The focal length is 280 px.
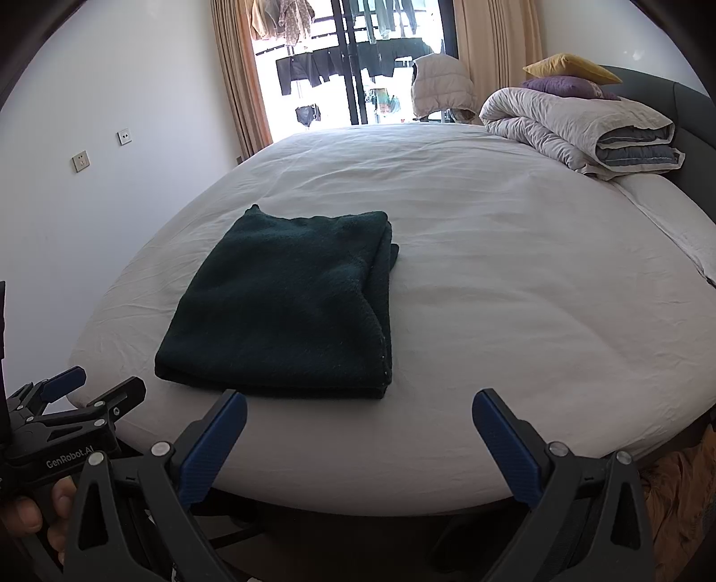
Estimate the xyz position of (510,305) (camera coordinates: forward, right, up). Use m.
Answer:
(0.266, 0.163, 0.007)

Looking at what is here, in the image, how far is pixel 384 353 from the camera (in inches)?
8.92

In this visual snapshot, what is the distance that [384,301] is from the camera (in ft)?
0.884

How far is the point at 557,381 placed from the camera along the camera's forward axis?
7.68 inches

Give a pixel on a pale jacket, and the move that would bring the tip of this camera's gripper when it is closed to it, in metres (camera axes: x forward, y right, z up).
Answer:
(441, 85), offset (1.386, 0.625, 1.772)

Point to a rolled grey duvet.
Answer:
(582, 130)

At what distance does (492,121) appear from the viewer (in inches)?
43.54

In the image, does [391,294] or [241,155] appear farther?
[241,155]

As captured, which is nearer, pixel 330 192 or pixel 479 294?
pixel 479 294

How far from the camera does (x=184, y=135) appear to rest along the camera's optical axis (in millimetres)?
1292

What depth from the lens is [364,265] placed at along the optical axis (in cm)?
30.8

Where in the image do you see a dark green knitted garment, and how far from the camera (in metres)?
[291,309], 0.273 metres

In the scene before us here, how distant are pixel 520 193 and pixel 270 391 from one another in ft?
1.988

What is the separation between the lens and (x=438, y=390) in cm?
21.1

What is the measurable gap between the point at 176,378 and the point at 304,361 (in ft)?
0.478

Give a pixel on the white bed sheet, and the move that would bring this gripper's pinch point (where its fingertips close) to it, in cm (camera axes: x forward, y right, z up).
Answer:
(537, 291), offset (14.5, 20.8, 6.0)

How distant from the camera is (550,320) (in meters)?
0.243

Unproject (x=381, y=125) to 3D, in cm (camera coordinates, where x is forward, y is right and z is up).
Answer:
(132.4, 12.7, 107.6)

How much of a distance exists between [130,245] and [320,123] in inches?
119.20

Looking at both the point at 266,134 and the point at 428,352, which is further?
the point at 266,134

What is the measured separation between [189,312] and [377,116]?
12.126 feet

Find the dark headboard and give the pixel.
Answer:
[689,117]
